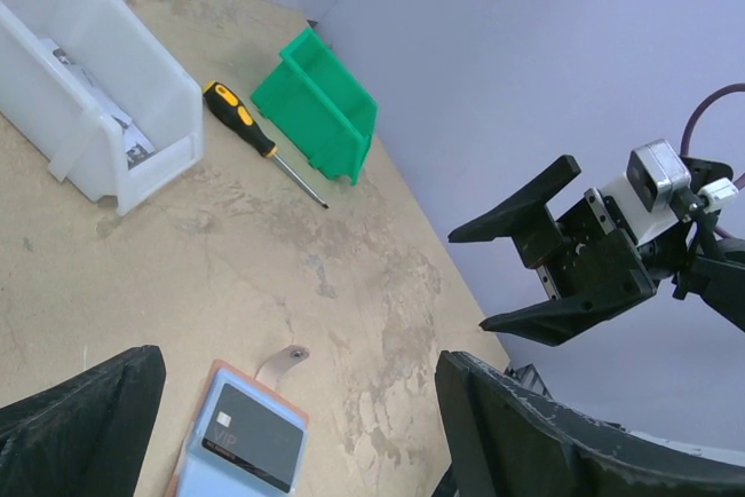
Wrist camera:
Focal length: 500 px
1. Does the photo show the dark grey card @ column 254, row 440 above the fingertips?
No.
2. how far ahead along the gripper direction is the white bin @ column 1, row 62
That'd be 0.253 metres.
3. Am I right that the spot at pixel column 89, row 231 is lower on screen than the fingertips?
No.
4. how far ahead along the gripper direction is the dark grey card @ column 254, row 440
That'd be 0.080 metres.
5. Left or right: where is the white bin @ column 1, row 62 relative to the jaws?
The answer is left.
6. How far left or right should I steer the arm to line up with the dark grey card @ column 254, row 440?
It comes to 0.046 metres to the left.
